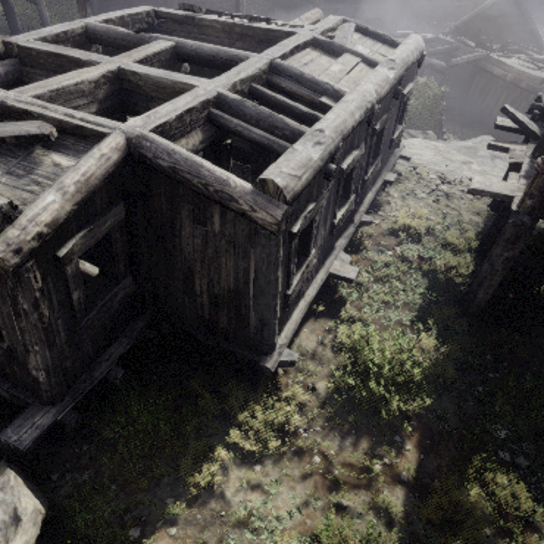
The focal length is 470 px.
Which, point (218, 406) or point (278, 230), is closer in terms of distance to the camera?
point (278, 230)

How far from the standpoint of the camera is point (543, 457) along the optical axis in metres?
7.32

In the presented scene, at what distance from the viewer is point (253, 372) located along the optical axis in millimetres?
7935

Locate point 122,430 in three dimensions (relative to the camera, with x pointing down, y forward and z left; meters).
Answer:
(2.26, 6.48, 2.15)

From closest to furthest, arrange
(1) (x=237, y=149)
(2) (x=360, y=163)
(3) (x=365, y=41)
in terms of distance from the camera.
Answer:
(2) (x=360, y=163)
(3) (x=365, y=41)
(1) (x=237, y=149)

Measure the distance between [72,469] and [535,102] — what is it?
14.3m

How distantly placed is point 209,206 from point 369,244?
5658 millimetres

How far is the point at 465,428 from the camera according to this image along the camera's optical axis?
7430 mm

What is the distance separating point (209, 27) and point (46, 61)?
4.65m

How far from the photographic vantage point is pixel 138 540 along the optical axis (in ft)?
18.7

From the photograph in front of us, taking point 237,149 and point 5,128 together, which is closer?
point 5,128

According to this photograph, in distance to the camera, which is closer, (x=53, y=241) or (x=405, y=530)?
(x=53, y=241)

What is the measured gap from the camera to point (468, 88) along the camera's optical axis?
3085 cm

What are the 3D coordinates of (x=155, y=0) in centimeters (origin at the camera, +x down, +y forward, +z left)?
(-1730, 3069, 761)

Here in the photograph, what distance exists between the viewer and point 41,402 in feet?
21.0

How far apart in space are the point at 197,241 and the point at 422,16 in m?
43.9

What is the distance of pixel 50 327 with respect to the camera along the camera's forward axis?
19.3 ft

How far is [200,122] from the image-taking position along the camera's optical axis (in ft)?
25.6

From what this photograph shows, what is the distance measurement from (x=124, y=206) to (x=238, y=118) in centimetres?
260

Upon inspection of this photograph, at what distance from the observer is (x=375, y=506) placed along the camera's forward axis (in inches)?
253

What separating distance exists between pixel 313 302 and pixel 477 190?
3.58m

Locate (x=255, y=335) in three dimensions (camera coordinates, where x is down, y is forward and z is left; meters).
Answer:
(1.03, 7.42, 0.29)

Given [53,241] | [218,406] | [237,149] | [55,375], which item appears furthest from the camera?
[237,149]
